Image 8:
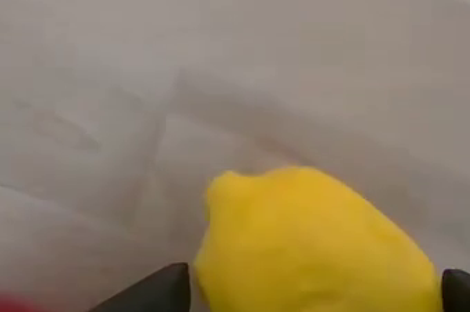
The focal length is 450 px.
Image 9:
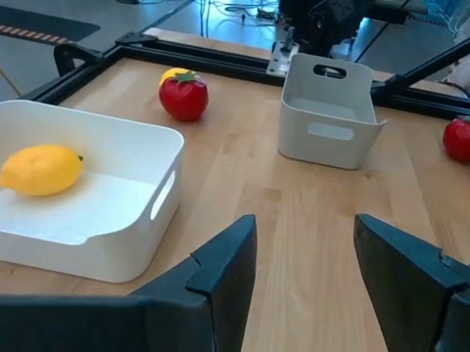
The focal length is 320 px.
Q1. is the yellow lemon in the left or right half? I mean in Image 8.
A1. Right.

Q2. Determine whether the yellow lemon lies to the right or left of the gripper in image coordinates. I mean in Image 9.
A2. Left.

